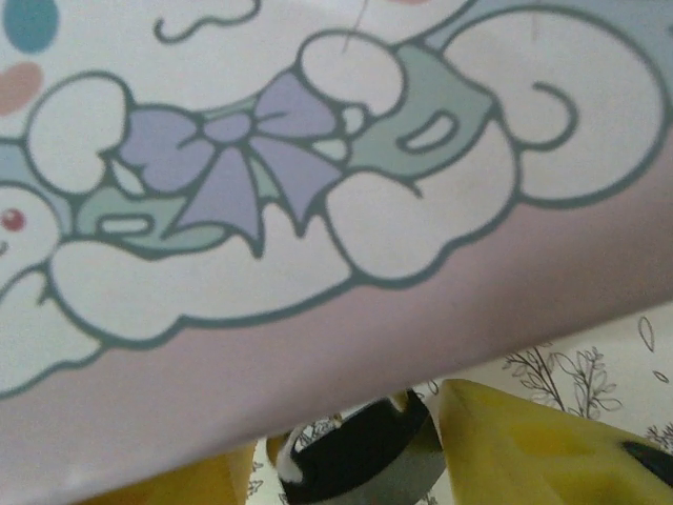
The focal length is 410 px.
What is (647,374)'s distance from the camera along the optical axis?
0.105m

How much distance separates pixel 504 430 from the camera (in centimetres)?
6.9

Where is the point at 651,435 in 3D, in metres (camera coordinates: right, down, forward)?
(0.079, 0.046, 0.103)

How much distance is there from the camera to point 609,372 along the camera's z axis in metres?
0.105

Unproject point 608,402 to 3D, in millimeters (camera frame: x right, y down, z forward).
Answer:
(69, 38, 104)

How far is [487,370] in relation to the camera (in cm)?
10.6

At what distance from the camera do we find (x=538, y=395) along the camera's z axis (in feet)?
0.343

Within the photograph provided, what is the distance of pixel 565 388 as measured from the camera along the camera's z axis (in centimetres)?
10.5

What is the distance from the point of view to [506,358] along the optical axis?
106 millimetres

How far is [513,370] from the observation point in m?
0.106

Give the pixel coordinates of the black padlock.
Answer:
(363,456)

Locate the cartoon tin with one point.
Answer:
(317, 158)
